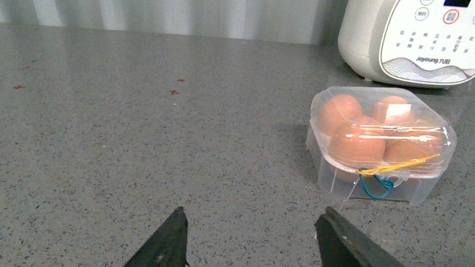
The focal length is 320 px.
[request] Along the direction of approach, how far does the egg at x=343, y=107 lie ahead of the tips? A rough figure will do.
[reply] Estimated 187 millimeters.
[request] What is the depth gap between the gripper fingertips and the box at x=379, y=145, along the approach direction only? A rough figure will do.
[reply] The box at x=379, y=145 is 134 millimeters ahead.
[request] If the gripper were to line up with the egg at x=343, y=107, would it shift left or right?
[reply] right
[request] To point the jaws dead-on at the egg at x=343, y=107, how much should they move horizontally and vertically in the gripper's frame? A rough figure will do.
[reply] In the gripper's own frame, pointing the fingers straight at the egg at x=343, y=107 calls for a shift of 100 millimeters to the right and 37 millimeters down.
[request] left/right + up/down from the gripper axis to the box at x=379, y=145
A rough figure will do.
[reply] Move 113 millimeters to the right and 47 millimeters down.
